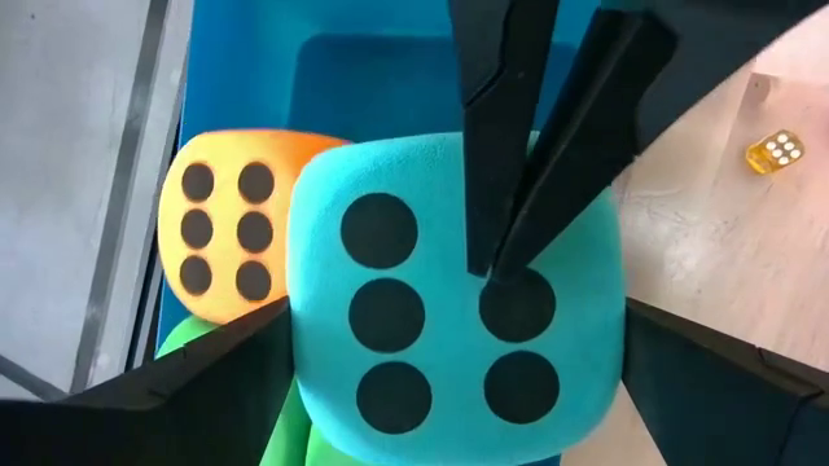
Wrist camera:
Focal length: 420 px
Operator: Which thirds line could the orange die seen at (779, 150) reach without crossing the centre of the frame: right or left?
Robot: right
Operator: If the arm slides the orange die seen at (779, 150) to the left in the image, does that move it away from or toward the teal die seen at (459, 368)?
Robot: toward
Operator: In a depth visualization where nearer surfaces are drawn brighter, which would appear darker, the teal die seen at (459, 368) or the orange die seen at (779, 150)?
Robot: the orange die
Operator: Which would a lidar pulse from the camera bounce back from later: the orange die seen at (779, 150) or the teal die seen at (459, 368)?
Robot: the orange die
